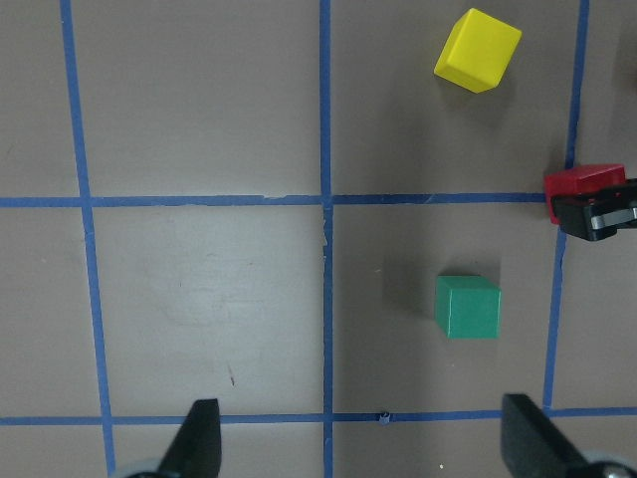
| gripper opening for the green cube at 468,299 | 6.3cm |
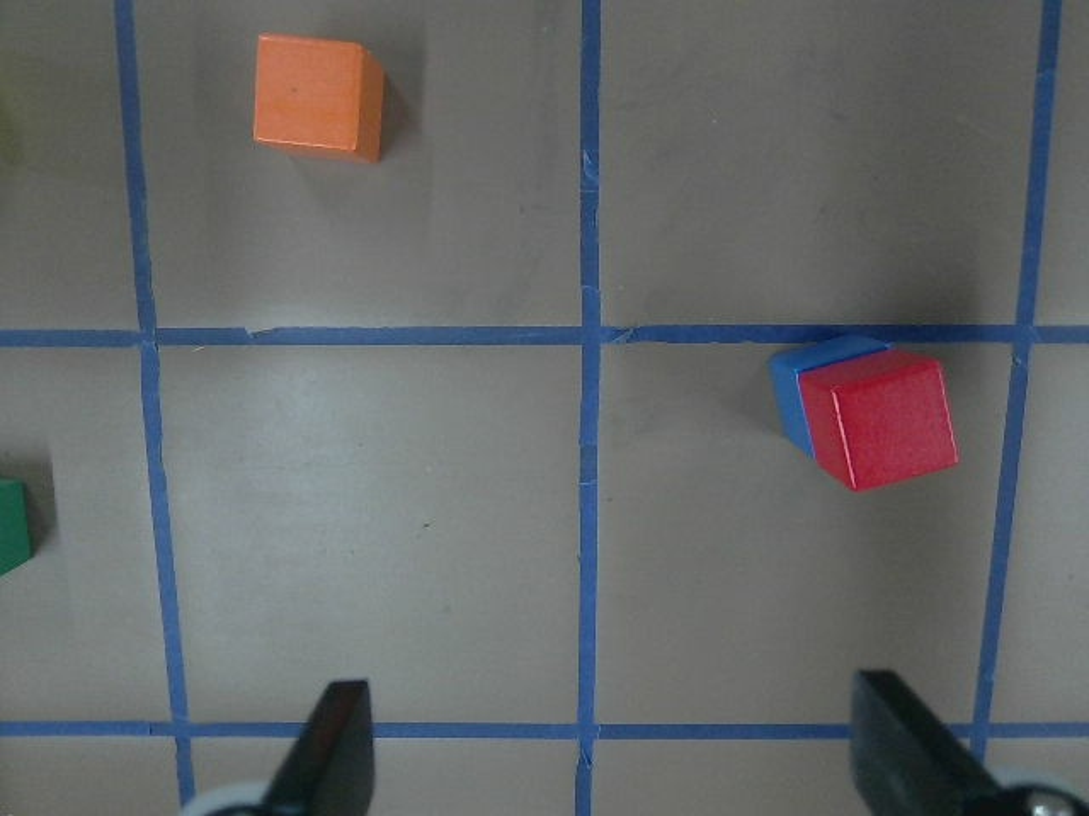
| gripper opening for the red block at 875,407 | 5.9cm |
